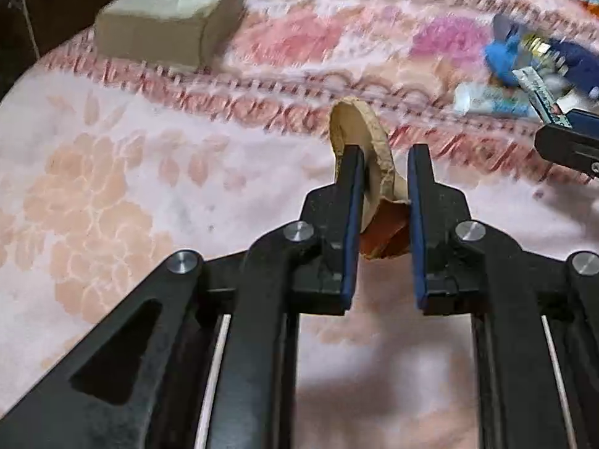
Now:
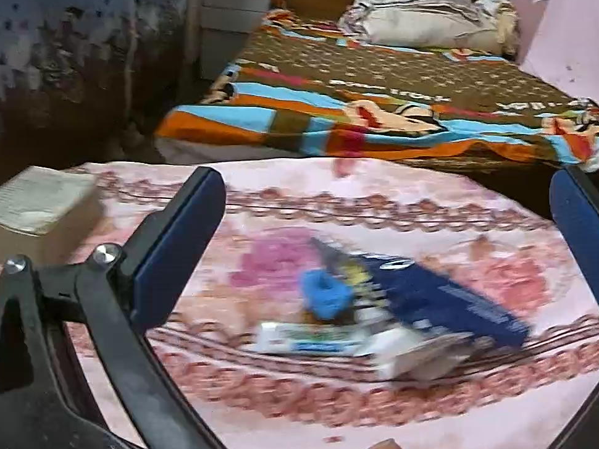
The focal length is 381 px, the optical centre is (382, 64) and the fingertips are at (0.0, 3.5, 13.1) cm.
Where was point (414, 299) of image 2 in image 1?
[588, 69]
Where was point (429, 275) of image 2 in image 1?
[591, 54]
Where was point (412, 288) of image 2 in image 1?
[585, 58]
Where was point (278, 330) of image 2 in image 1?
[478, 91]
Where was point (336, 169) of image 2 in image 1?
out of view
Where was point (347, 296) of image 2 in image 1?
[532, 64]
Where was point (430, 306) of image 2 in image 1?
out of view
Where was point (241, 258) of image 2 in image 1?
[414, 37]
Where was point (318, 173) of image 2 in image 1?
out of view
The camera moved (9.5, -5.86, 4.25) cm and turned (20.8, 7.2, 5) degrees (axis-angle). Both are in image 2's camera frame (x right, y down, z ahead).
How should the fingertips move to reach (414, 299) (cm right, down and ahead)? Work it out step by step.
Match in image 1: (588, 69)
Lens distortion: too large to triangulate
Depth by eye ≈ 18.8 cm
Right of the camera ≈ 1.8 cm
Down from the camera ≈ 13.5 cm
From the fingertips = (right, down, depth) - fingertips = (1.8, 13.5, 18.8) - (0.0, 3.5, 13.1) = (1.8, 10.0, 5.7) cm
Would the fingertips close on that exact spot? no
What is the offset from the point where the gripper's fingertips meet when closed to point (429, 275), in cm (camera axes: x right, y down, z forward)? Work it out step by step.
Match in image 1: (591, 54)
Lens distortion: too large to triangulate
Depth by eye ≈ 20.4 cm
Right of the camera ≈ 2.8 cm
Down from the camera ≈ 12.8 cm
From the fingertips = (right, down, depth) - fingertips = (2.8, 12.8, 20.4) - (0.0, 3.5, 13.1) = (2.8, 9.3, 7.3) cm
Would the fingertips close on that exact spot? no
